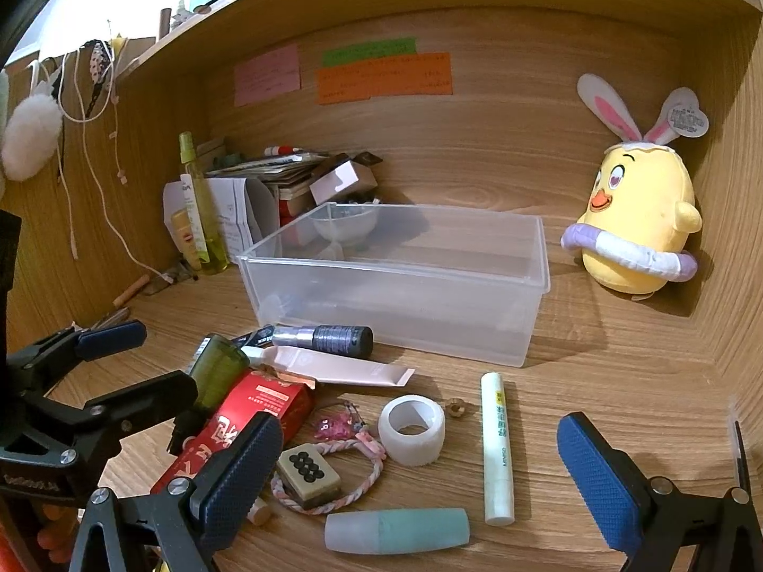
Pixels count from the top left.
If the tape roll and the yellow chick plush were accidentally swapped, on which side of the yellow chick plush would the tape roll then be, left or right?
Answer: Right
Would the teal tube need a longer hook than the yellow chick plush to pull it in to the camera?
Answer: No
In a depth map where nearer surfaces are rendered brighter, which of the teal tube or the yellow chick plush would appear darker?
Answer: The yellow chick plush
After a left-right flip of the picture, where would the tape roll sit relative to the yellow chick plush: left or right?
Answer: Right
